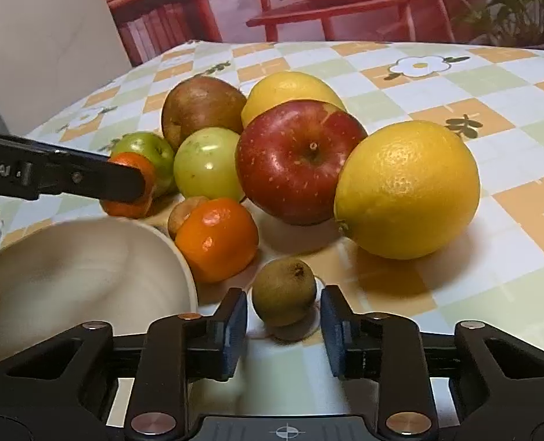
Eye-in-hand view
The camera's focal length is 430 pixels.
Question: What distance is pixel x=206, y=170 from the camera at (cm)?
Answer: That's 23.3 cm.

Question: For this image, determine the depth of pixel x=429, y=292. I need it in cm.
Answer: Roughly 16.7 cm from the viewpoint.

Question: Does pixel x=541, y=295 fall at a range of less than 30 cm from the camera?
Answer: yes

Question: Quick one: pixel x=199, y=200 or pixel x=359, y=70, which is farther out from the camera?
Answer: Pixel x=359, y=70, I'd say.

